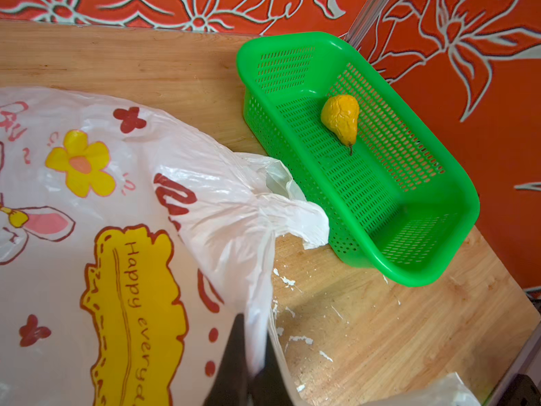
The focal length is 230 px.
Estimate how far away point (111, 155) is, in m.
0.217
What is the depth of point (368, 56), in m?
0.665
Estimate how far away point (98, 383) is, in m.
0.174
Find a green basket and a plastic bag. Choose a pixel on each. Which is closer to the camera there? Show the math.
Green basket: pixel (395, 195), depth ≈ 43.7 cm
Plastic bag: pixel (83, 201), depth ≈ 21.8 cm
Comparison: 21.8 < 43.7
Closer to the camera: plastic bag
